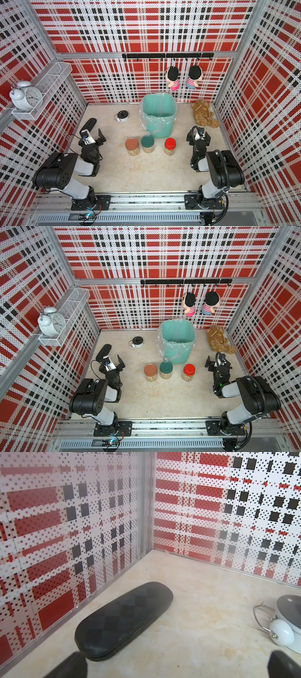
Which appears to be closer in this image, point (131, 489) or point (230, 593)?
point (230, 593)

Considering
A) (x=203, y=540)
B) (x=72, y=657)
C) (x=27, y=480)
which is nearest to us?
(x=72, y=657)

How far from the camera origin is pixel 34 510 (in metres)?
0.296

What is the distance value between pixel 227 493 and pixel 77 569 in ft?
1.239

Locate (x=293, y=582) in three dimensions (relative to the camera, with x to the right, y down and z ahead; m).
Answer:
(0.380, 0.043, 0.458)

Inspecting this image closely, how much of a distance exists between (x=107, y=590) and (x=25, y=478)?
212mm

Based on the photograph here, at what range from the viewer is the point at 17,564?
0.298 meters

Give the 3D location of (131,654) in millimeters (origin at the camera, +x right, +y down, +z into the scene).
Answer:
(-23, 114, 273)

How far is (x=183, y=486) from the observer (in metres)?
0.483

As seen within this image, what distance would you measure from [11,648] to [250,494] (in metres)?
0.531

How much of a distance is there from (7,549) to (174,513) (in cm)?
37.3

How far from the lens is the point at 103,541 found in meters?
0.448

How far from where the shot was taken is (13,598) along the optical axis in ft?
1.010

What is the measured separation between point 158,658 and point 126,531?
0.328 meters

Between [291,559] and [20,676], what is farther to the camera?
[291,559]

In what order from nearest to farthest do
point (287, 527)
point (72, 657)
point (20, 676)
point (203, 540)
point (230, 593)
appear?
point (72, 657) → point (20, 676) → point (230, 593) → point (287, 527) → point (203, 540)

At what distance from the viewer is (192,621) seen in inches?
12.70

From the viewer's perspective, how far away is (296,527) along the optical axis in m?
0.404

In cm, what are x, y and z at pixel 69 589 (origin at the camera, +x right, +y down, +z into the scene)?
(-15.2, 4.2, 39.6)

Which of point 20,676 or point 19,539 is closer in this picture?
point 20,676

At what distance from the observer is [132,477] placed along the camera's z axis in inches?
18.86

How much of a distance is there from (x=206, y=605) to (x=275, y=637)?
121 millimetres

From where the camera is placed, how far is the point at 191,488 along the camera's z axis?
1.559 ft
